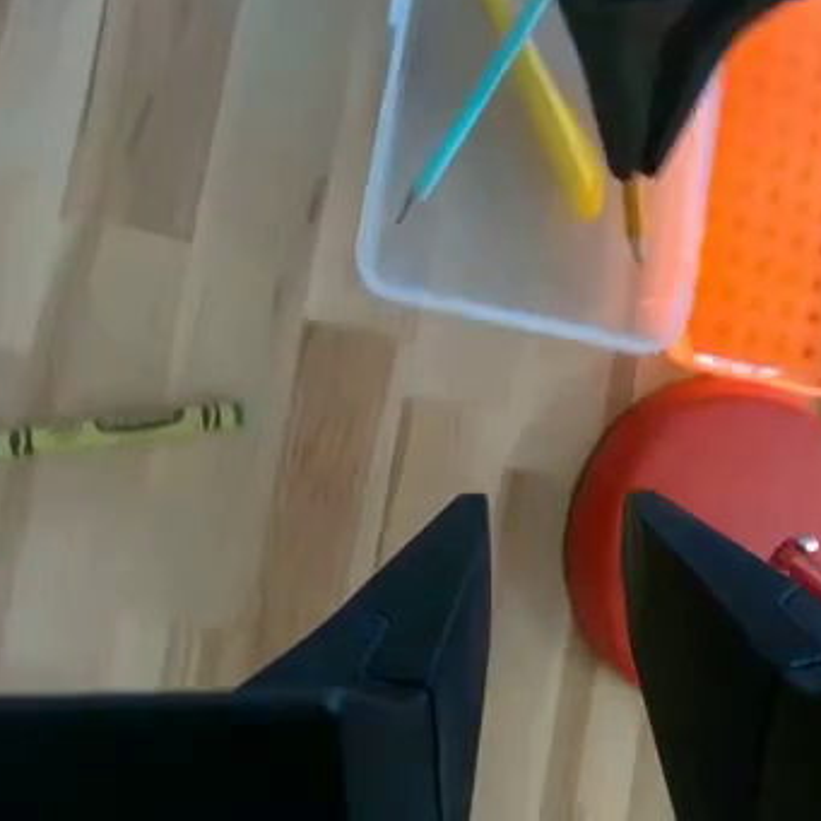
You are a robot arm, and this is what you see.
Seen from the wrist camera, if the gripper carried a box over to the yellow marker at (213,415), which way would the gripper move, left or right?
Left
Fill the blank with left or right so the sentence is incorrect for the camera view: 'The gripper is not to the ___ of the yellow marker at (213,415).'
Right
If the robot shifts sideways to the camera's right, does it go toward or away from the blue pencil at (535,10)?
Toward
